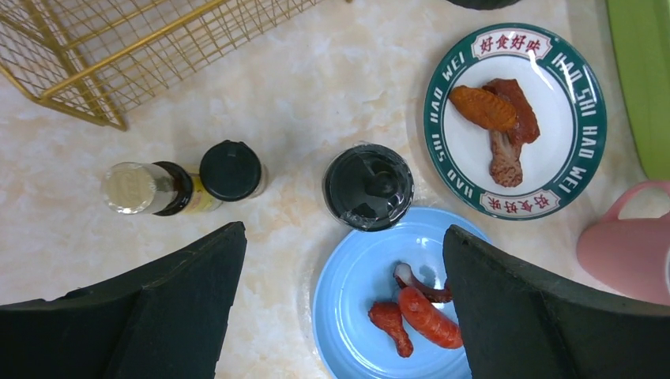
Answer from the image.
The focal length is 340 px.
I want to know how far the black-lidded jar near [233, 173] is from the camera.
22.8 centimeters
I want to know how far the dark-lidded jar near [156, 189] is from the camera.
18.1 centimeters
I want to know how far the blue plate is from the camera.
33.6 centimeters
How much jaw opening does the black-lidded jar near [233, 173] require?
4.0 centimeters
